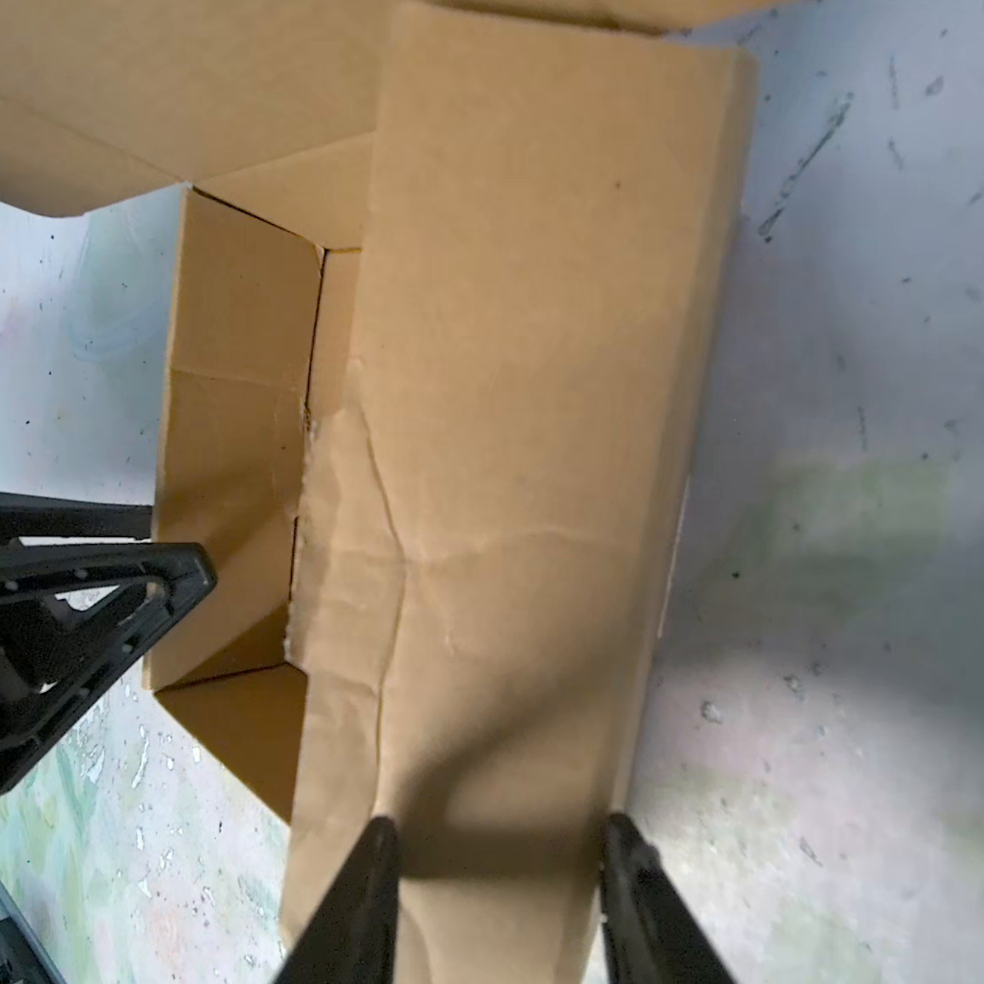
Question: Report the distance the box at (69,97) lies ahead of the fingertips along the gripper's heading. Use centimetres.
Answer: The box at (69,97): 6.7 centimetres.

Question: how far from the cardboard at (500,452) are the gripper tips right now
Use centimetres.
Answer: The cardboard at (500,452) is 6.0 centimetres away.

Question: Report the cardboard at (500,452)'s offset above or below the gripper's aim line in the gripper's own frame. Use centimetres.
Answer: The gripper should go 5.8 centimetres up.

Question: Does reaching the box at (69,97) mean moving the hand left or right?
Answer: Left, judging by the image.

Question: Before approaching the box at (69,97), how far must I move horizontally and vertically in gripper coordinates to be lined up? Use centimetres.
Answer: It's 8.0 centimetres left and 10.5 centimetres up.

